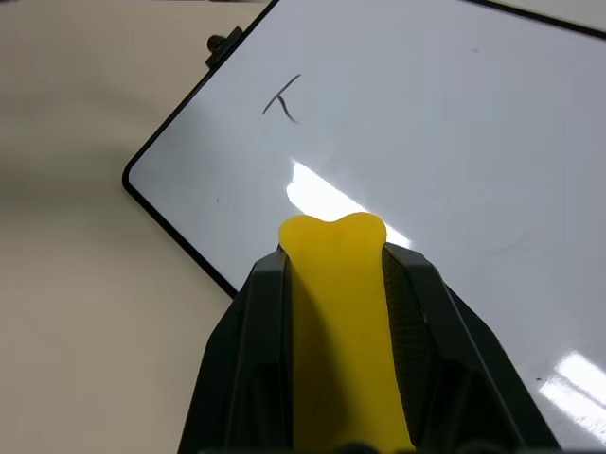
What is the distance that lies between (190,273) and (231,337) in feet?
0.47

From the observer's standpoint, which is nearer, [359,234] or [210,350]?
[210,350]

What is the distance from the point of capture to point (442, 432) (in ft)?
0.21

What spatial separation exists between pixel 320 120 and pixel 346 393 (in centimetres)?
16.2

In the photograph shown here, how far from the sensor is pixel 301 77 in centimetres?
22.4

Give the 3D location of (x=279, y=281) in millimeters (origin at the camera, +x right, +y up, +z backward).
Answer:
(-4, -11, -78)

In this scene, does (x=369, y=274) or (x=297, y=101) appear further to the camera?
(x=297, y=101)

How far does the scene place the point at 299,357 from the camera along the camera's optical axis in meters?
0.09

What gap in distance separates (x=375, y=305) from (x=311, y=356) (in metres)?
0.02

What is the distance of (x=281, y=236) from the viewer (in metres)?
0.10

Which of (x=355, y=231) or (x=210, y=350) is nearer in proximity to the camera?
(x=210, y=350)

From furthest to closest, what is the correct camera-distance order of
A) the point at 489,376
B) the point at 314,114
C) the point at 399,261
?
the point at 314,114 > the point at 399,261 > the point at 489,376

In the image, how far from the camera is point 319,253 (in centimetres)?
9.7

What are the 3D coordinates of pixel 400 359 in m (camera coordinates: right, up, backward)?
(0.022, -0.028, -0.079)

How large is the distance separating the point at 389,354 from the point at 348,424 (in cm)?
1.7

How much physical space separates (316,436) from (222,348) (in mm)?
34

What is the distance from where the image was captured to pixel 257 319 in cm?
6.8

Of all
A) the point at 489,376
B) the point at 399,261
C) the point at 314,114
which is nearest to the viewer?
the point at 489,376

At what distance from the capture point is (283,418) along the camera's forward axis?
2.57 inches

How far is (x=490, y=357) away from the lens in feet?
0.20

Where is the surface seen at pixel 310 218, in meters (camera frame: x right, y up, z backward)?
(0.003, 0.002, -0.102)

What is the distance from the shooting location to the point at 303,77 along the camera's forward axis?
223mm

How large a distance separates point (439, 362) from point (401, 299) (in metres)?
0.02
